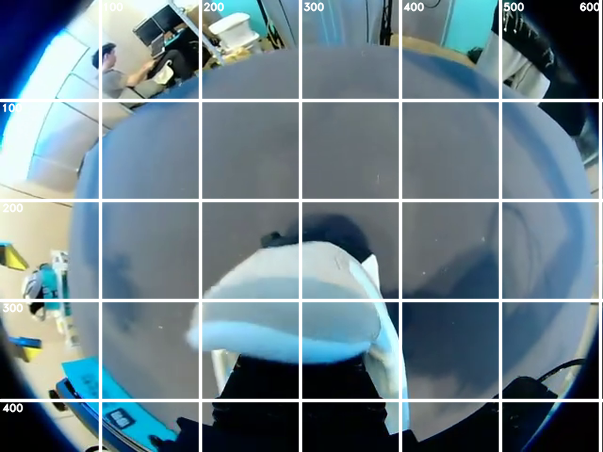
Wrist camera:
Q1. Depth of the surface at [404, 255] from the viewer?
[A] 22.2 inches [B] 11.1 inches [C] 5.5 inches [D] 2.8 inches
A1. [C]

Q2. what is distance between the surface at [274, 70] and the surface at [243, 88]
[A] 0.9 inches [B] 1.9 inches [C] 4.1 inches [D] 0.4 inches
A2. [B]

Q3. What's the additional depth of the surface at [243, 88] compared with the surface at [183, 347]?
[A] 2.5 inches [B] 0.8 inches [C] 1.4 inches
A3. [C]

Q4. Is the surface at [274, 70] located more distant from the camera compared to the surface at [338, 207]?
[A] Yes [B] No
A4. [A]

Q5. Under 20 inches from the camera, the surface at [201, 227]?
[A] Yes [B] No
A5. [A]

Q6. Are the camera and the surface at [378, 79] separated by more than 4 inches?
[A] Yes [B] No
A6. [A]

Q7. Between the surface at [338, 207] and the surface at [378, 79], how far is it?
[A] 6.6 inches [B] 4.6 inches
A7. [A]

